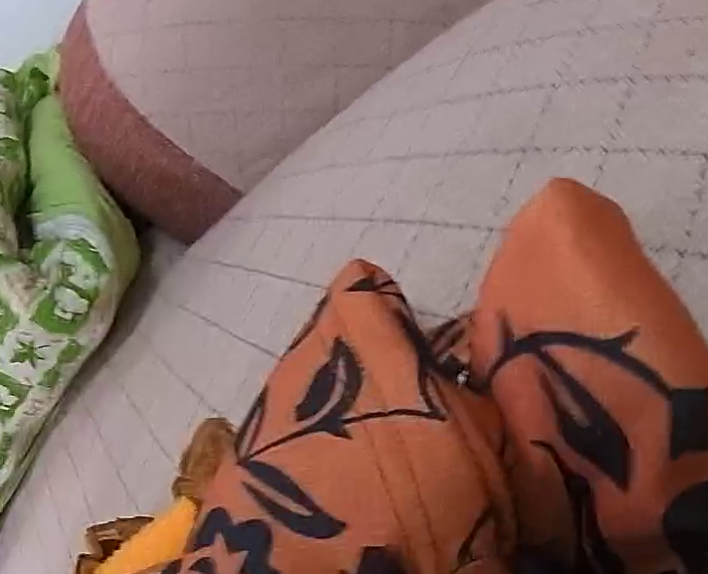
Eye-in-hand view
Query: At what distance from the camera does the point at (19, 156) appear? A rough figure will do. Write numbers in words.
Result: Forty-nine centimetres.
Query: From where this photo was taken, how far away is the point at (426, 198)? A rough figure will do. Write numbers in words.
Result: Twenty-five centimetres.
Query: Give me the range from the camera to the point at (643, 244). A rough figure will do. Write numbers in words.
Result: Sixteen centimetres.
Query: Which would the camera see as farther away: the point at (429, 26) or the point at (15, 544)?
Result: The point at (15, 544).
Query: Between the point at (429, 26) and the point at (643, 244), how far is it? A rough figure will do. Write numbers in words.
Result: Twenty-seven centimetres.
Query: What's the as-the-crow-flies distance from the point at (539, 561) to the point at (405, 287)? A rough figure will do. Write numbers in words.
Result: Fourteen centimetres.
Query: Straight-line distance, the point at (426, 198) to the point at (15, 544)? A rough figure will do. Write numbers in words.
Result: Forty-five centimetres.
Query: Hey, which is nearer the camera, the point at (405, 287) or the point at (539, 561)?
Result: The point at (539, 561).
